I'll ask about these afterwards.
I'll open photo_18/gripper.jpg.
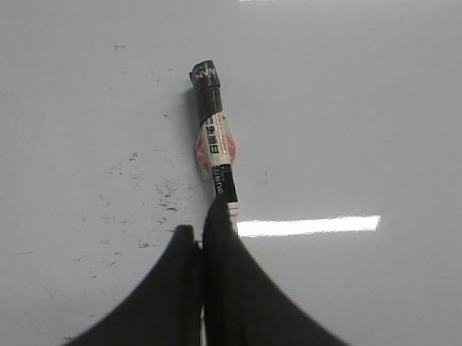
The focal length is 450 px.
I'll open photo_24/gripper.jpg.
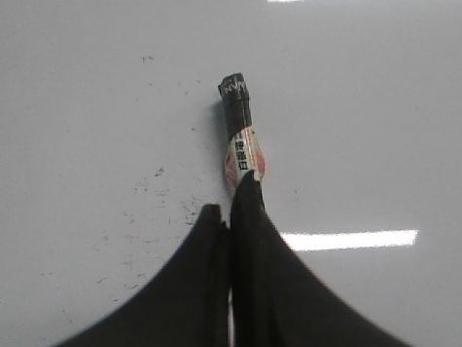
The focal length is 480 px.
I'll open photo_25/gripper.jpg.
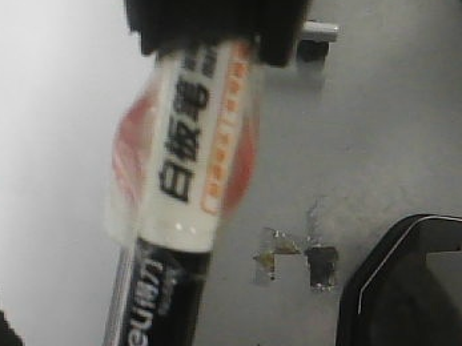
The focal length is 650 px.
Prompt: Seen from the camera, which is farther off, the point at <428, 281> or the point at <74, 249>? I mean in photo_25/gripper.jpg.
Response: The point at <74, 249>

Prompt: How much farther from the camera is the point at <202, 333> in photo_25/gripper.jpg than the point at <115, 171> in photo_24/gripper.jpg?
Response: 70.8 centimeters

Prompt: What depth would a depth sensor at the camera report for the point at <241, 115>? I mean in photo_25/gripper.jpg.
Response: 12.1 centimeters

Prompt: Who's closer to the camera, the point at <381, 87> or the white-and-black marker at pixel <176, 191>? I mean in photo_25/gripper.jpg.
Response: The white-and-black marker at pixel <176, 191>

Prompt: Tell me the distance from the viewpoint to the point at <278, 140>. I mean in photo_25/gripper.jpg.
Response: 116.9 centimeters

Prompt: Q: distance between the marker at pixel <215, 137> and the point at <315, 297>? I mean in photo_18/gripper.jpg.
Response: 13.5 centimeters

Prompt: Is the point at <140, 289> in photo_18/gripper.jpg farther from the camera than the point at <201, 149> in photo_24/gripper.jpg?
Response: No

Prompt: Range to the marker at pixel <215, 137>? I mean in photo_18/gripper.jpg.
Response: 32.3 centimeters

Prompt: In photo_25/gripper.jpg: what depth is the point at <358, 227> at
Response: 111.4 centimeters

